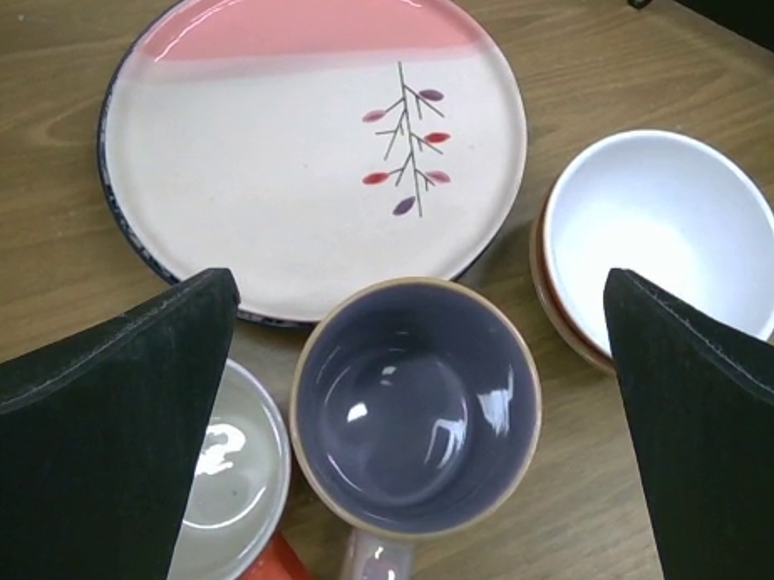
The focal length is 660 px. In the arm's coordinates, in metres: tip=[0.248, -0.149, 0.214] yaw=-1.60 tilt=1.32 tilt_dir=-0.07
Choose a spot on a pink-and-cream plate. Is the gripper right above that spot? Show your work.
Pink-and-cream plate: at (314, 129)
Where the gripper would land: (377, 409)
Gap right in the picture ≈ -0.040 m
Gap up in the picture ≈ 0.131 m
Picture right, in the arm's axes = (cos(yaw), sin(yaw)) = (cos(-1.60), sin(-1.60)) = (-0.029, -1.000)
Picture up, in the arm's axes = (-sin(yaw), cos(yaw)) = (1.000, -0.029)
Move = gap right × picture right + gap up × picture up = -0.040 × (-0.029, -1.000) + 0.131 × (1.000, -0.029) = (0.132, 0.036) m
Goal = tip + move = (0.248, -0.149) + (0.132, 0.036) = (0.380, -0.113) m
Length of the move = √(0.132² + 0.036²) = 0.137 m
Lined up (within 0.02 m)? 0.137 ≥ 0.02, so no
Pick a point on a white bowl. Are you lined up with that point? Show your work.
White bowl: at (652, 203)
Where the gripper would land: (377, 409)
Gap right in the picture ≈ 0.134 m
Gap up in the picture ≈ 0.098 m
Picture right, in the arm's axes = (cos(yaw), sin(yaw)) = (cos(-1.60), sin(-1.60)) = (-0.029, -1.000)
Picture up, in the arm's axes = (-sin(yaw), cos(yaw)) = (1.000, -0.029)
Move = gap right × picture right + gap up × picture up = 0.134 × (-0.029, -1.000) + 0.098 × (1.000, -0.029) = (0.094, -0.137) m
Goal = tip + move = (0.248, -0.149) + (0.094, -0.137) = (0.342, -0.286) m
Length of the move = √(0.094² + (-0.137)²) = 0.166 m
Lined up (within 0.02 m)? 0.166 ≥ 0.02, so no
